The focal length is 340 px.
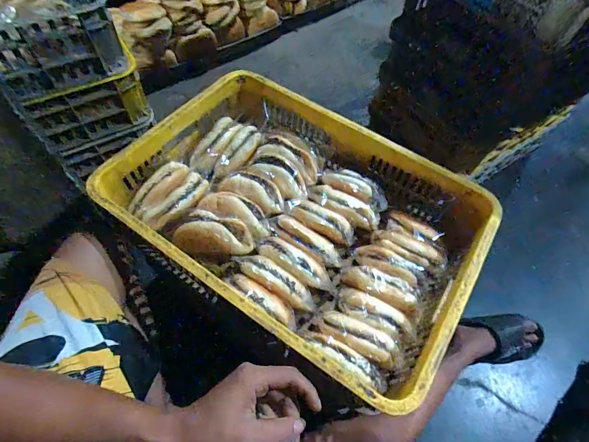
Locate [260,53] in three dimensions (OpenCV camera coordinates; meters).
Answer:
(-0.148, -0.735, 1.487)

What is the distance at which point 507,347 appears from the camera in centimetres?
77.6

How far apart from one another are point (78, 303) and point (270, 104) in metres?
0.532

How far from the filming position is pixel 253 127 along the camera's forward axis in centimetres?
74.1

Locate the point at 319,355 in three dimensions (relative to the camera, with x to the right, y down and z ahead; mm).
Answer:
(33, 176, 443)

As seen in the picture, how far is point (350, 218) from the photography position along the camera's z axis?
2.082 ft

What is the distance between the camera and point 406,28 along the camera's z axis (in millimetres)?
950

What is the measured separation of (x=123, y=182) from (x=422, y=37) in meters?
0.871

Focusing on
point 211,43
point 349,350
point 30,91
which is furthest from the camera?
point 211,43

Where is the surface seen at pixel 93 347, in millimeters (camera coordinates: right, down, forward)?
(-287, 180, 492)

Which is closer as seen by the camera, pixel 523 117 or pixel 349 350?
pixel 349 350

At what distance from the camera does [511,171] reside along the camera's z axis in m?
1.185

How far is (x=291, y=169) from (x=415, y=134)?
0.661 metres

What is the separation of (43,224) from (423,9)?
1077 millimetres

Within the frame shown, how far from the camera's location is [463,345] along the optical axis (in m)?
0.766

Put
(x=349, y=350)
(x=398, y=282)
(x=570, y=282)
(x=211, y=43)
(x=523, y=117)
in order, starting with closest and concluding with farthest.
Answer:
(x=349, y=350)
(x=398, y=282)
(x=523, y=117)
(x=570, y=282)
(x=211, y=43)

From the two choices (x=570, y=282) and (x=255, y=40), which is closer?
(x=570, y=282)

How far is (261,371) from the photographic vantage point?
1.089ft

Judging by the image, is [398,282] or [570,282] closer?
[398,282]

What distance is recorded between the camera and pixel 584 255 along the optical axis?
1.103m

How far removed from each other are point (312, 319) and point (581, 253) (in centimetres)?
105.6

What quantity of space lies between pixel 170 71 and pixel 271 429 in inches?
51.50

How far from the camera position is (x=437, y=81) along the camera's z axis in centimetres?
100.8
